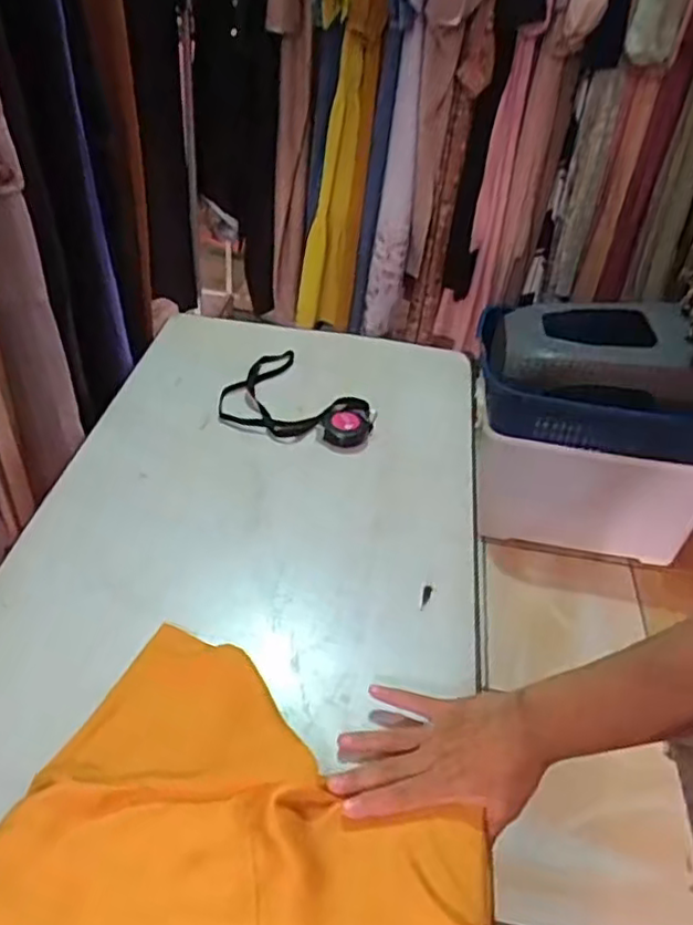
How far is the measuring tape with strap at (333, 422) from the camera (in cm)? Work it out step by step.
Edges: (221, 390), (372, 433)
Real size ≈ 19.8 cm
Size in the image = √((372 - 221)² + (433 - 390)²) = 157 px
Focal length ≈ 720 px
Depth = focal length × real size / size in the image = 720 × 19.8 / 157 = 90.8 cm
